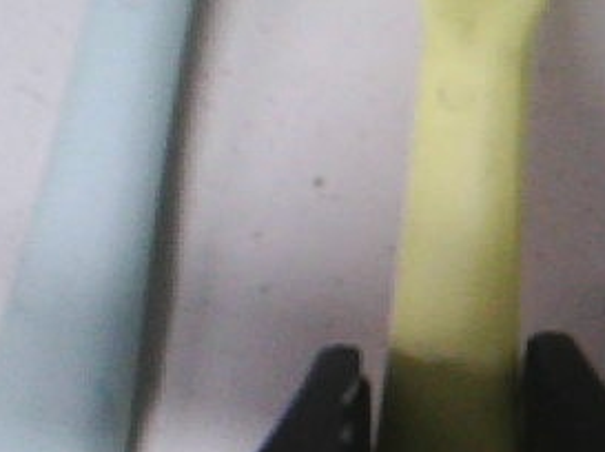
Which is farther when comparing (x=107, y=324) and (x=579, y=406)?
(x=107, y=324)

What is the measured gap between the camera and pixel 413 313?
0.106 meters

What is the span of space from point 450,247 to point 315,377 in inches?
0.71

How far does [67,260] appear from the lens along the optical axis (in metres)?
0.140

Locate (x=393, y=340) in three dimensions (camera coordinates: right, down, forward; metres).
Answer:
(0.009, 0.011, 0.106)

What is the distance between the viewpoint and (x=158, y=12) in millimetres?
132

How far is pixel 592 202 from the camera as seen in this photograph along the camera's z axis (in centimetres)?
13.5

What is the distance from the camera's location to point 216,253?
143 mm

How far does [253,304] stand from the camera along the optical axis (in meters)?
0.144

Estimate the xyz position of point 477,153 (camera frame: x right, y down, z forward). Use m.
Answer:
(0.017, -0.007, 0.107)

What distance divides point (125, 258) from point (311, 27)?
36mm

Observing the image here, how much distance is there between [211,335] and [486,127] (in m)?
0.054

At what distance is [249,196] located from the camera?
0.142 meters

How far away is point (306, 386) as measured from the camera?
10.4 centimetres

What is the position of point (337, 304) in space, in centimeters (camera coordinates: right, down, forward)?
(0.5, 1.0, 14.3)

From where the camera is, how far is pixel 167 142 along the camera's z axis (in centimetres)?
13.8

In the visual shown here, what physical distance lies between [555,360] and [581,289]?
0.105ft

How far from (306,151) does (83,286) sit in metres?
0.032

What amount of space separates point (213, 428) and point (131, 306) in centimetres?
2.0
